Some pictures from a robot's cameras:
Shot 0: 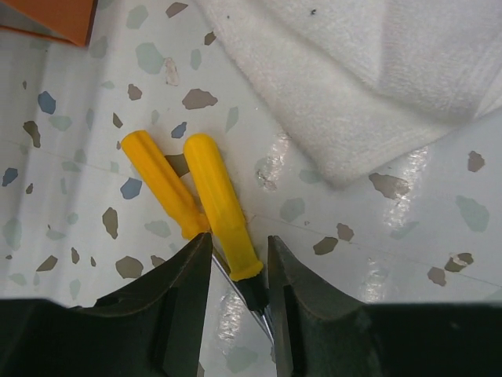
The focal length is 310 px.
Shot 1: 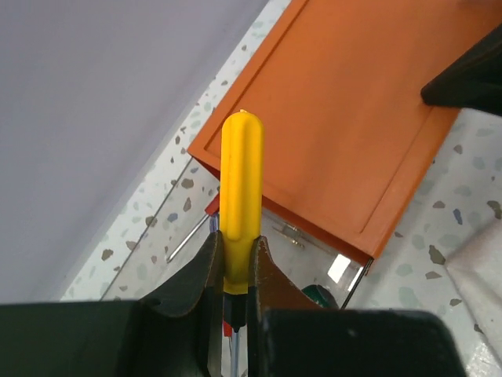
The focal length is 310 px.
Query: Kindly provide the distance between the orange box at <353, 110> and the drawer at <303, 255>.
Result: about 176 millimetres
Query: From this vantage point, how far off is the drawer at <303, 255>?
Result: about 337 millimetres
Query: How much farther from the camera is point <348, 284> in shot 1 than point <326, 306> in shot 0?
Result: 245 millimetres
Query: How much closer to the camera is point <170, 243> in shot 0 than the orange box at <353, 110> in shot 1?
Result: 34 millimetres
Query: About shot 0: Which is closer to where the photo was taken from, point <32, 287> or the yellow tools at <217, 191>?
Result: the yellow tools at <217, 191>
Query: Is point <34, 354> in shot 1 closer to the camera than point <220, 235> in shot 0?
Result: yes
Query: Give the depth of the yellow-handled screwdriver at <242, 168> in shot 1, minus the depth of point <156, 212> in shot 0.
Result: -52 millimetres
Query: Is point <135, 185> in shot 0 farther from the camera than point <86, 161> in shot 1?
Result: no
